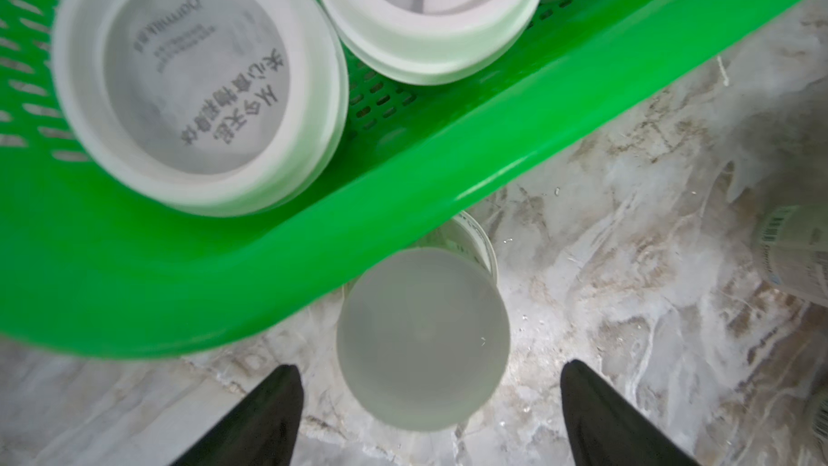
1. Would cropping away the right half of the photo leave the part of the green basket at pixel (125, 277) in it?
yes
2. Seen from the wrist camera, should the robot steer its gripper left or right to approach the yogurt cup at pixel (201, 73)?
left
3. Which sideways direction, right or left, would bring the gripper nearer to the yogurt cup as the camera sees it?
left
